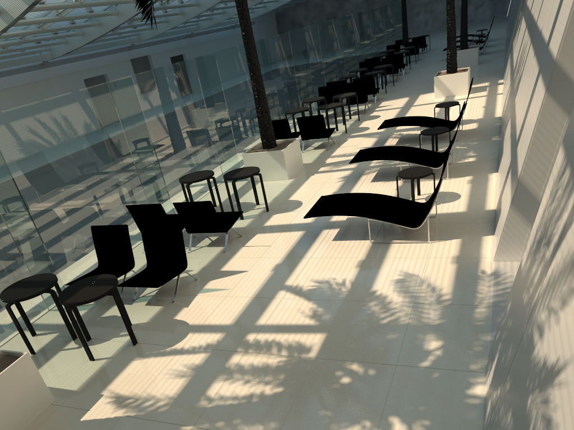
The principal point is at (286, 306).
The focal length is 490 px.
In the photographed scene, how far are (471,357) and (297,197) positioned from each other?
5793mm

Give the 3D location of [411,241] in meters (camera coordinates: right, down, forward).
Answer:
(1.76, -0.91, 6.89)

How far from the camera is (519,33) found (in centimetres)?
1260

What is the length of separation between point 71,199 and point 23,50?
14.2m

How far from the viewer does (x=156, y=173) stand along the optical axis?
862cm

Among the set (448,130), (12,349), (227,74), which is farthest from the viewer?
(227,74)

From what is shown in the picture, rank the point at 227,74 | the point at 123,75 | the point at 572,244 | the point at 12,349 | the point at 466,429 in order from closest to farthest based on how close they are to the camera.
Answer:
the point at 572,244
the point at 466,429
the point at 12,349
the point at 227,74
the point at 123,75

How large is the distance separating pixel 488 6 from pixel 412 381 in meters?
44.6

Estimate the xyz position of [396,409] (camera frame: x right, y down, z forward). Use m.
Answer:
(0.94, 0.89, 4.20)

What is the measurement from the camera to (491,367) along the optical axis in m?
4.13

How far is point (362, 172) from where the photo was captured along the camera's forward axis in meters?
10.2

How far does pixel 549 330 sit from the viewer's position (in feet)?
8.32

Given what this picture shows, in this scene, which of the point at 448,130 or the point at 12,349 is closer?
the point at 12,349

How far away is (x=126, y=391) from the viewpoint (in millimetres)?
5118

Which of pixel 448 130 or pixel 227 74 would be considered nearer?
pixel 448 130

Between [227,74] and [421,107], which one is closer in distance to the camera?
[227,74]

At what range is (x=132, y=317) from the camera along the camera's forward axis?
6.50 meters

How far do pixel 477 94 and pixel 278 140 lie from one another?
7.43m

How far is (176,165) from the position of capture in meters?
9.79

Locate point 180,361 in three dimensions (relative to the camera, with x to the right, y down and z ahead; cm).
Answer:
(-118, 62, 540)

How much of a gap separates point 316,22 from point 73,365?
45.0 meters

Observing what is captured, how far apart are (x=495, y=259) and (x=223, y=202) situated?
19.2ft

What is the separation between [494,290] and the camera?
18.0ft
